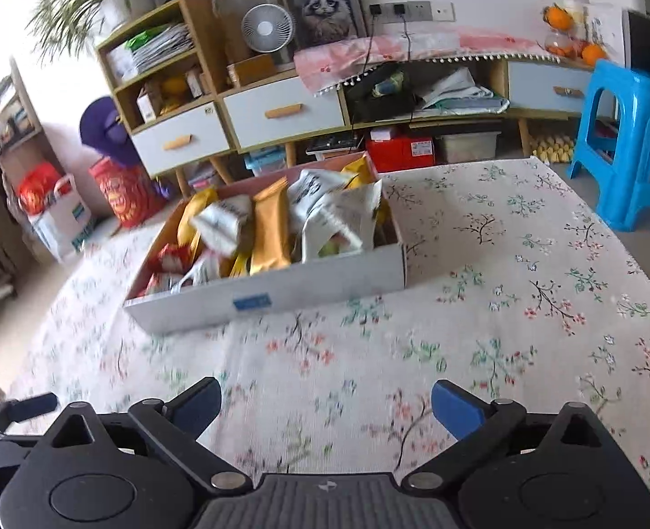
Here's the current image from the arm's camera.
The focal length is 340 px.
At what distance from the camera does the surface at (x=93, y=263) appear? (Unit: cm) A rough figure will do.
47 cm

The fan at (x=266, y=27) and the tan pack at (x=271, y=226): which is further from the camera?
The fan

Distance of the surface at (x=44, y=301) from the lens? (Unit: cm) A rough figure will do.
115 cm

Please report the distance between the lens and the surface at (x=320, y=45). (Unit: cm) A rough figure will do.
105 cm

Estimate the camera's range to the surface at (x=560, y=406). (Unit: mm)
159 mm

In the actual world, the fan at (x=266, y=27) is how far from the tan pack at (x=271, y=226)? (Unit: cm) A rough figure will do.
99 cm

